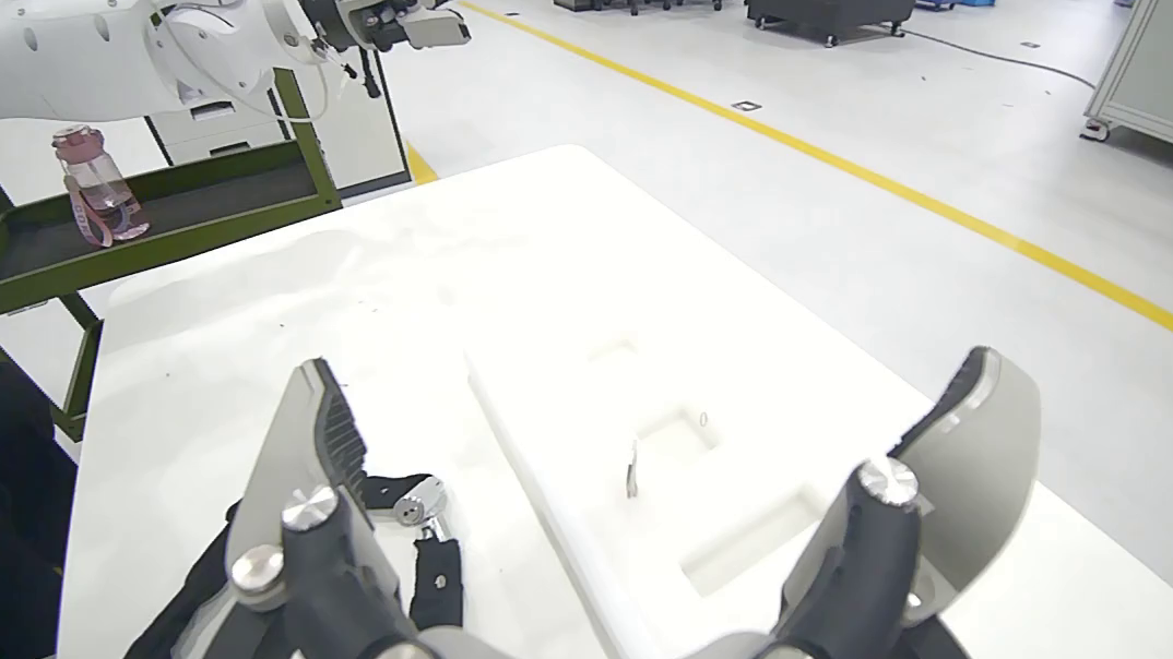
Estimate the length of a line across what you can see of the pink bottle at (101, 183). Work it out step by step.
Actual size ≈ 8.4 cm
Endpoints: (71, 199), (121, 174)
Apparent size = √((121 − 71)² + (199 − 174)²) = 56 px
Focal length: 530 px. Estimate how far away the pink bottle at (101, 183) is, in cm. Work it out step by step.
Distance from the camera = focal length × actual size ÷ apparent size = 530 × 8.4 ÷ 56 = 79.5 cm
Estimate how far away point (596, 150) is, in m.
2.14
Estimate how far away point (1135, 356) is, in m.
1.31
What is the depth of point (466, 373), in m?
0.44
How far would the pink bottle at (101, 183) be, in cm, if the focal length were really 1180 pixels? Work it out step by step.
Distance from the camera = focal length × actual size ÷ apparent size = 1180 × 8.4 ÷ 56 = 177.0 cm
